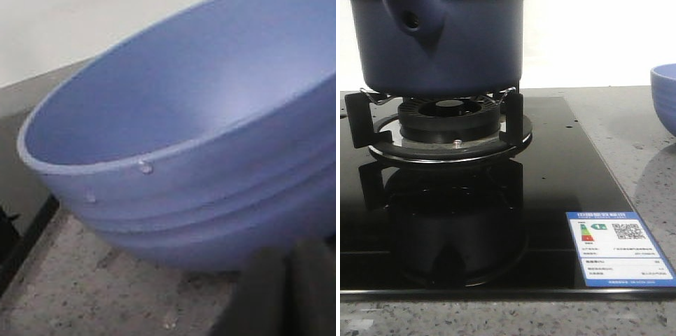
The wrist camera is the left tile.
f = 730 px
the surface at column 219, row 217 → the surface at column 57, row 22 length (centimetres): 44
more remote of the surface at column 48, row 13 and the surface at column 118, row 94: surface at column 48, row 13
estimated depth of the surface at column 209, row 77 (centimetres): 34
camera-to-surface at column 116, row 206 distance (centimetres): 22
